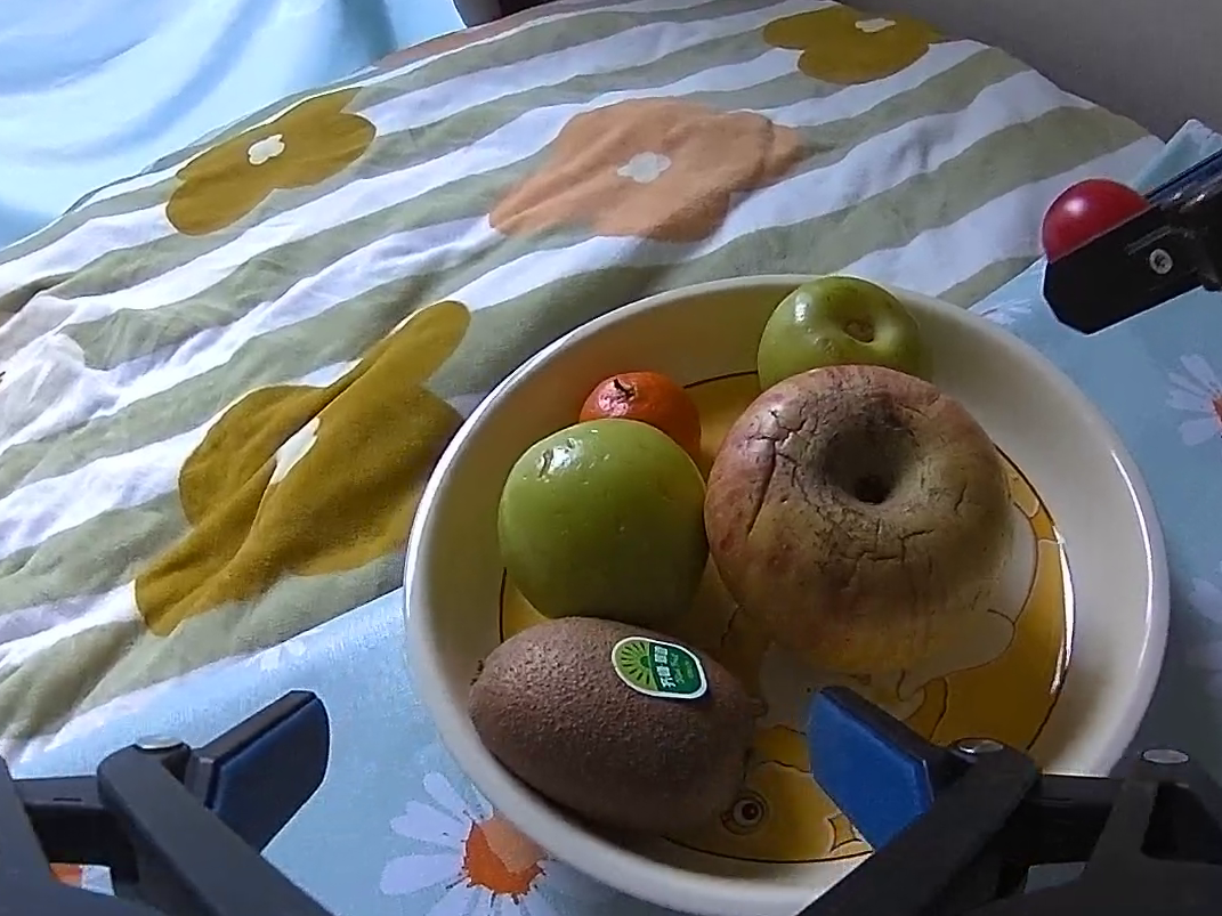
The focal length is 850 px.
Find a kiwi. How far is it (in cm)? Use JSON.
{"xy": [615, 722], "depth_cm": 16.9}
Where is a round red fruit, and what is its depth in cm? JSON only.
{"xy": [1089, 215], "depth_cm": 15.6}
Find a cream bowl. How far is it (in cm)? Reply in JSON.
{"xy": [1140, 585], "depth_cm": 17.4}
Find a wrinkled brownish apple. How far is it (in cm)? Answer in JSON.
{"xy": [860, 517], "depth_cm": 16.7}
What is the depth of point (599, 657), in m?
0.178
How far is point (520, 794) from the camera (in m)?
0.173
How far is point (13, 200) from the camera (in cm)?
113.4
